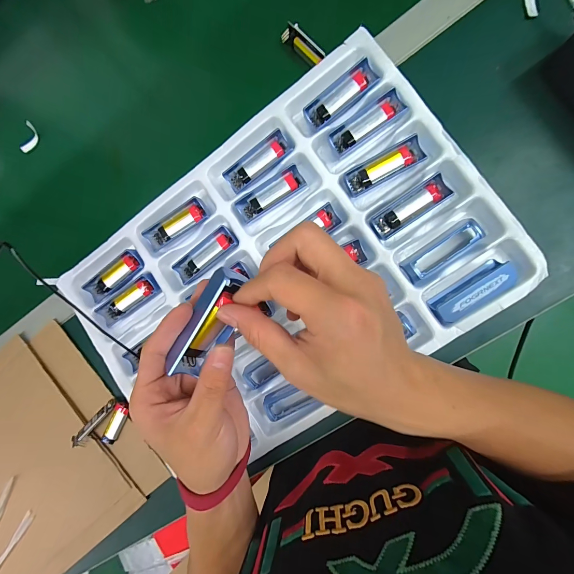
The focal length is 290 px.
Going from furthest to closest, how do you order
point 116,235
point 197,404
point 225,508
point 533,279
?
point 116,235, point 533,279, point 225,508, point 197,404

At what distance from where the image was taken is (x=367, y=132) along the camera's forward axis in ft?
0.995

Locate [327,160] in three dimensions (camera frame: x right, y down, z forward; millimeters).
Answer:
(46, -143, 327)

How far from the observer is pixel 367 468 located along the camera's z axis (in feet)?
0.869

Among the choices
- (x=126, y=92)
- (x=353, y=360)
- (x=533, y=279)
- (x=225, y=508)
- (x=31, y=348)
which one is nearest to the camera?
(x=353, y=360)

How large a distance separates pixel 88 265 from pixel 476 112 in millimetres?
475

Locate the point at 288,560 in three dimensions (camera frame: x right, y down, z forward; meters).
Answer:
(0.001, 0.203, 0.215)

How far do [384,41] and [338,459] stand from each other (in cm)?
44.0

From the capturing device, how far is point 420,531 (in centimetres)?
18.9

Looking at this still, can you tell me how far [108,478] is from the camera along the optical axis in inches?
14.72

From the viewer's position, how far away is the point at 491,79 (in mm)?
294

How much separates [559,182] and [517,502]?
0.291 meters

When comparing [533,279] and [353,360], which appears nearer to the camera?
[353,360]

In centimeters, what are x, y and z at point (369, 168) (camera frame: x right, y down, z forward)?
(8.6, -12.4, 30.2)

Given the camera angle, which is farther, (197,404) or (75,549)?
(75,549)

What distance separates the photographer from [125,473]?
1.235 feet

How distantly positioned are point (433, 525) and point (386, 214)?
0.847 feet

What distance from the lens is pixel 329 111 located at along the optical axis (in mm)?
309

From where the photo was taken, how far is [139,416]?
0.647 ft

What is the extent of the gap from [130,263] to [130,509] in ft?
1.033

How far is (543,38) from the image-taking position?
28.0cm

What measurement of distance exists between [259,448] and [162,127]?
894 mm

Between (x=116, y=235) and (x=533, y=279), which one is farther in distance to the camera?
(x=116, y=235)
